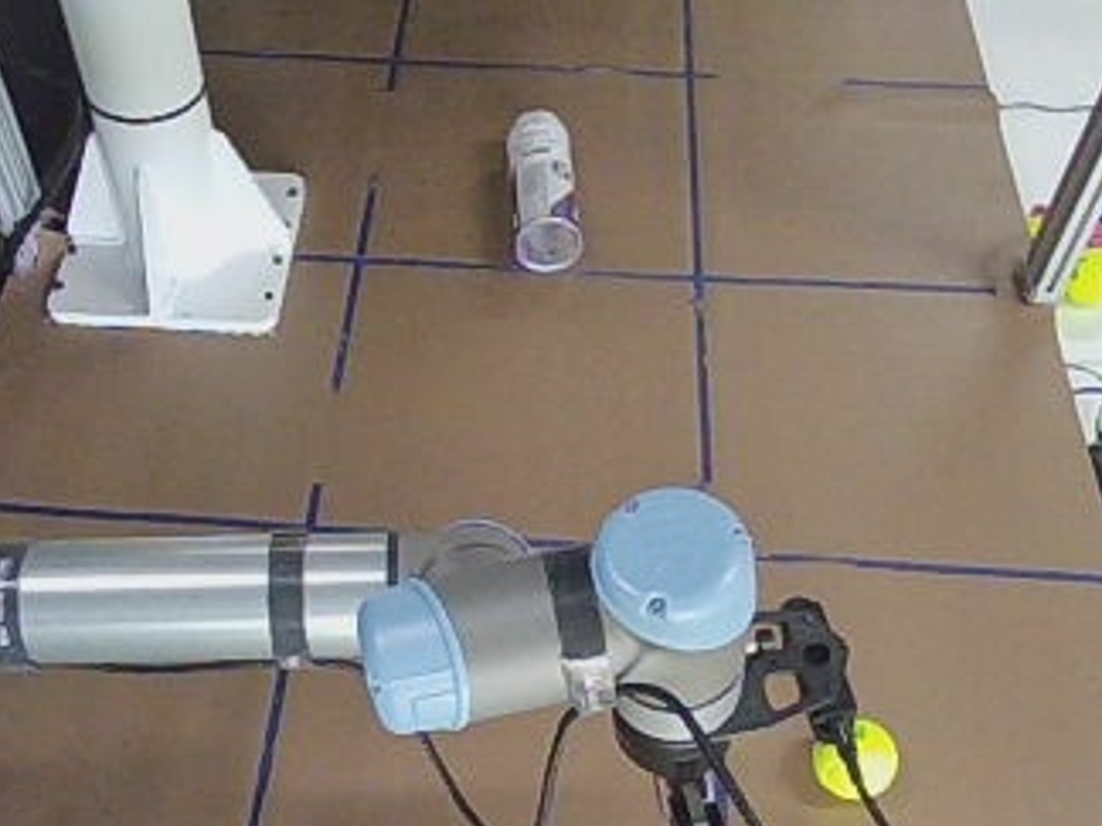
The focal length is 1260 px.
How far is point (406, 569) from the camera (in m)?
0.721
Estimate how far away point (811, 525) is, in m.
1.258
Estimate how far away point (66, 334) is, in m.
1.404
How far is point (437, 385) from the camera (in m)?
1.364
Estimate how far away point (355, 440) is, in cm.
131.9
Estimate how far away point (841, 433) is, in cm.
132.6
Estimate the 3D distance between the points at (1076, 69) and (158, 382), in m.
1.451
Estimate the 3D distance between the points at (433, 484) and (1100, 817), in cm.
68.5
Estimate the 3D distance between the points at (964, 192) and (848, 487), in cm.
52.6
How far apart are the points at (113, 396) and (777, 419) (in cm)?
71.2
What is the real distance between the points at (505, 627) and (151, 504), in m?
0.759
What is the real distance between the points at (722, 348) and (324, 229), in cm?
49.6
